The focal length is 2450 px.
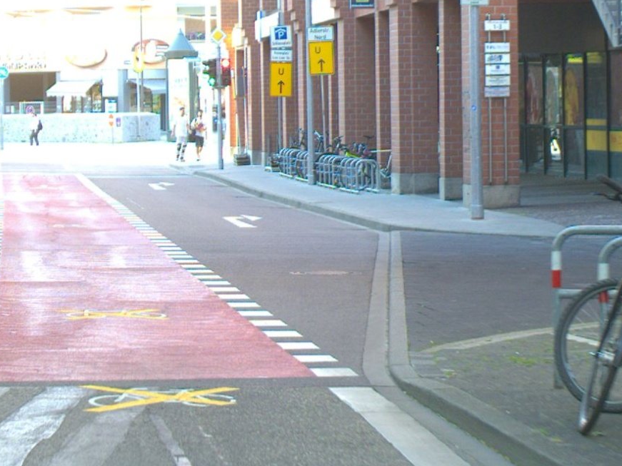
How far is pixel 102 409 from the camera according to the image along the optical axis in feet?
43.7

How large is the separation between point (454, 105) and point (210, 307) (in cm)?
2640

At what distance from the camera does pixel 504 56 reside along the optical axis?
130ft

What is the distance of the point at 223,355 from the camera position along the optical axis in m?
16.6

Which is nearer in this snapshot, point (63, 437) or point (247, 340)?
point (63, 437)

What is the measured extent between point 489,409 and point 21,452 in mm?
2537

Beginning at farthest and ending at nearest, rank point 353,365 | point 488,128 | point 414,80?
point 414,80 → point 488,128 → point 353,365

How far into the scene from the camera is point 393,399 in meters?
14.0

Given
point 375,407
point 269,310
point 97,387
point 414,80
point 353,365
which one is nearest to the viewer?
point 375,407

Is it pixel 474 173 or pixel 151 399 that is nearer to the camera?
pixel 151 399

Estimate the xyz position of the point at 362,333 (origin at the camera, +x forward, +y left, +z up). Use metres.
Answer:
(18.52, -0.39, -0.75)

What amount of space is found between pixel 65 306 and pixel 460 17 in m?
23.7

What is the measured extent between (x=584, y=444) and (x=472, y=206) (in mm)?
31115

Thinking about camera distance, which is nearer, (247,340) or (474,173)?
(247,340)

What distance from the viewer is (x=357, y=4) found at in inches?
2144

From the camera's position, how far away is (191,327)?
62.2ft

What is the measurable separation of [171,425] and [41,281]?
11.9m

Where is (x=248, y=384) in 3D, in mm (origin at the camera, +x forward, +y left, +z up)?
(14677, 371, -898)

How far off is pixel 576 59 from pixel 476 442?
4101 centimetres

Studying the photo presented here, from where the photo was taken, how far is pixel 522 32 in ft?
130

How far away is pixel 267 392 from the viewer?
46.8 ft

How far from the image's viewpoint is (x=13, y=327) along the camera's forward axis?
18.6 meters

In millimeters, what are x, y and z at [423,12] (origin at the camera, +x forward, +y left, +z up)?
(46995, -2157, 4209)
